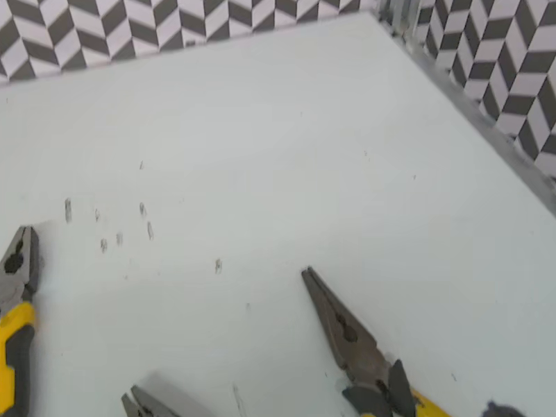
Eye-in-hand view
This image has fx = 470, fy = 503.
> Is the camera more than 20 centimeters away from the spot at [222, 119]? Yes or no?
yes
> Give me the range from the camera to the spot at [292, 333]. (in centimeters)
approx. 29.0 centimeters
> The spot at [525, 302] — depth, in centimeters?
approx. 32.3 centimeters
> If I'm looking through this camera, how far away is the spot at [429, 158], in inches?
approx. 15.4 inches
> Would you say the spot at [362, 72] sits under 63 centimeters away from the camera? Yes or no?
yes
